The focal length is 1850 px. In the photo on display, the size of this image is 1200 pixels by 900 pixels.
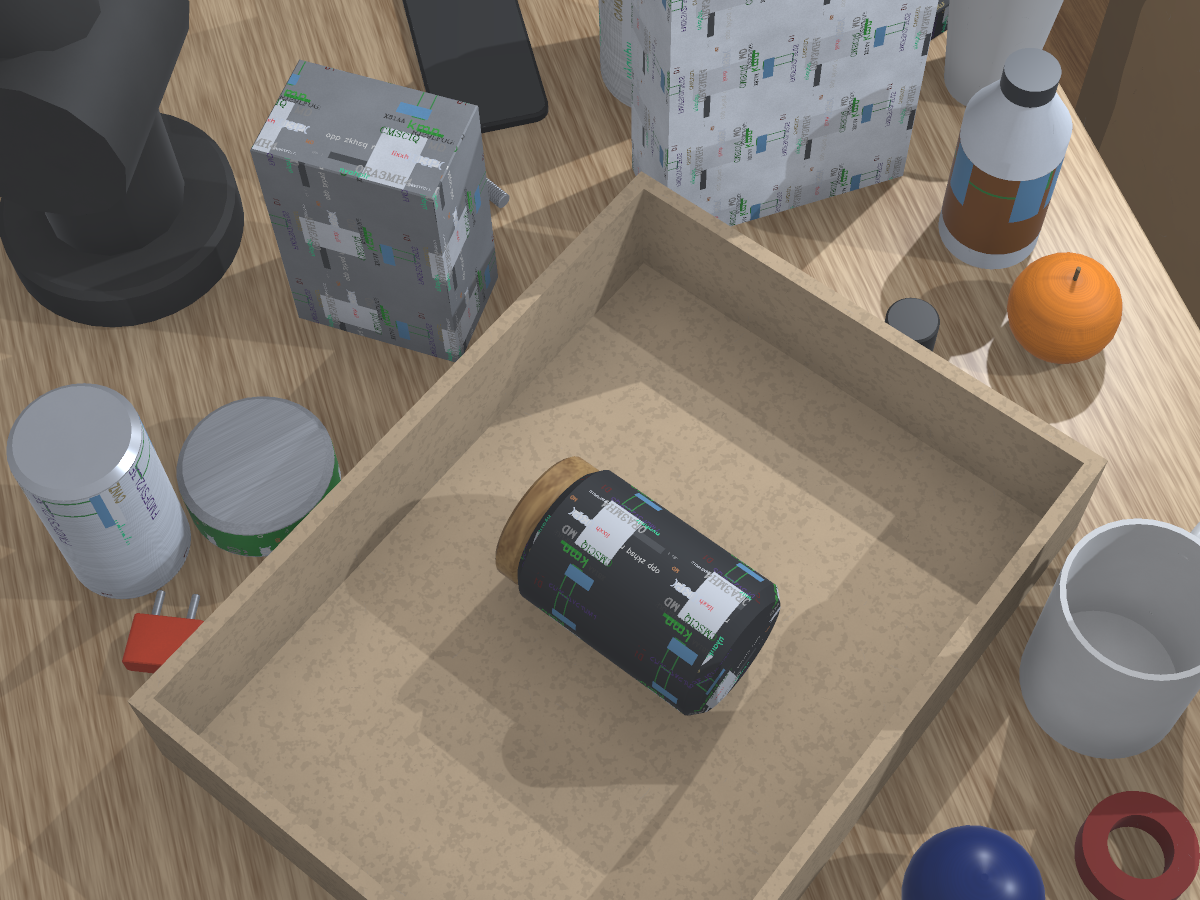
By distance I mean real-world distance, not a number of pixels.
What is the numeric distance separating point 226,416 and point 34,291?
0.16m

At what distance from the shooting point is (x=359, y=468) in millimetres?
942

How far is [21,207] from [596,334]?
0.34 metres

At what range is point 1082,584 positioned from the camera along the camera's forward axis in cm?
93.9

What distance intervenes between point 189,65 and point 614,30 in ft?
0.92

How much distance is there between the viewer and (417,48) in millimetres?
1165

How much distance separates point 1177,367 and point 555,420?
0.35m

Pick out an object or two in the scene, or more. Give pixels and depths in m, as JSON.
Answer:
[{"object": "can", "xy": [255, 472], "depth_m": 0.988}, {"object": "jar", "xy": [637, 584], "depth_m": 0.902}]

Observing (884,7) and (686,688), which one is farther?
(884,7)

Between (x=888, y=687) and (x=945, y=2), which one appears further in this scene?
(x=945, y=2)

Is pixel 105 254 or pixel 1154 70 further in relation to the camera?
pixel 1154 70

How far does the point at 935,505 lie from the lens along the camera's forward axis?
100.7 centimetres

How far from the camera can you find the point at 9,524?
1015 mm

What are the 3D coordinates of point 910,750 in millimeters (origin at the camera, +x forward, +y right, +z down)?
(942, 158, 153)

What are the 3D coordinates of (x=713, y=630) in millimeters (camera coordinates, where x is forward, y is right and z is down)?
(889, 55, 87)

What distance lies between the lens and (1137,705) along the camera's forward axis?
874 millimetres

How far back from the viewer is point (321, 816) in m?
0.93

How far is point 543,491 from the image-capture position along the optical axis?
929mm
